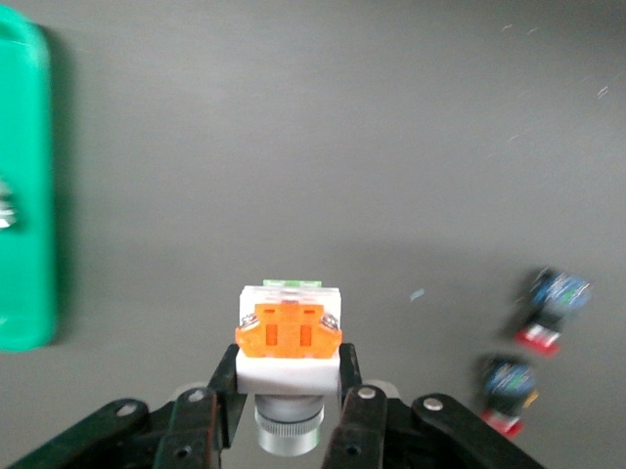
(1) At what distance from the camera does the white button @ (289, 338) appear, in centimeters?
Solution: Close to 13.4 centimeters.
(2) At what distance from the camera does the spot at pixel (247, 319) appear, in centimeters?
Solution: Close to 13.7 centimeters.
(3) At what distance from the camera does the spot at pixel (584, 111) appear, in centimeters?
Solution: Close to 34.3 centimeters.
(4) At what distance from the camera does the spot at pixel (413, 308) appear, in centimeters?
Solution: Close to 39.4 centimeters.
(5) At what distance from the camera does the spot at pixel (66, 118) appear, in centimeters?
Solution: Close to 36.5 centimeters.
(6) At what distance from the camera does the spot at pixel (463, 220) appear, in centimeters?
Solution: Close to 37.1 centimeters.
